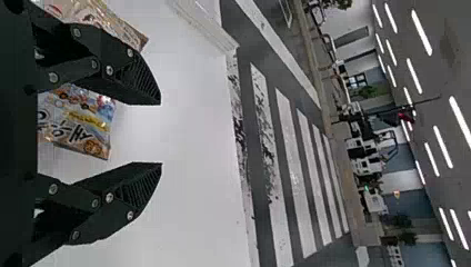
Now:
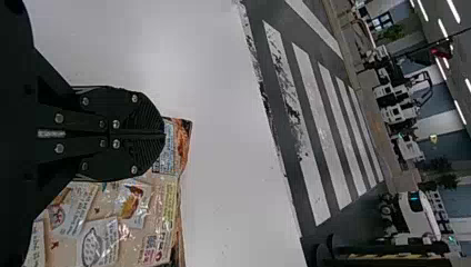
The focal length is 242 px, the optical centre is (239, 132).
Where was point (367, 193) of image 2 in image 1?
[332, 243]
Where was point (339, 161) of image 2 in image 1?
[307, 208]
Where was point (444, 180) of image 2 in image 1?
[405, 237]
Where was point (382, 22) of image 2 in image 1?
[358, 81]
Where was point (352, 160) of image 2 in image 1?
[320, 208]
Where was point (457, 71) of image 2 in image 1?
[418, 135]
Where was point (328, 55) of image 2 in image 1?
[307, 103]
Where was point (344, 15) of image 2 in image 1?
[325, 69]
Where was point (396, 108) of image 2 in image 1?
[364, 161]
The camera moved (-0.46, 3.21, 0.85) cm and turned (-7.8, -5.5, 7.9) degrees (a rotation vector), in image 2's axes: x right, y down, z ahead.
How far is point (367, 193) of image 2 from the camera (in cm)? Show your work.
Same point in image 1: (332, 243)
Lens distortion: small
Corrected for the turn = (332, 243) rotated by (7.8, 5.5, -7.9) degrees = (367, 194)
Disparity in y = 194 - 193 = 1 px, too small to triangulate
Depth ≈ 392.6 cm
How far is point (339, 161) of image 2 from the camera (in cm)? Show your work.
Same point in image 1: (307, 208)
Lens distortion: small
Corrected for the turn = (307, 208) rotated by (7.8, 5.5, -7.9) degrees = (338, 164)
Disparity in y = 164 - 161 = 3 px, too small to triangulate
Depth ≈ 329.7 cm
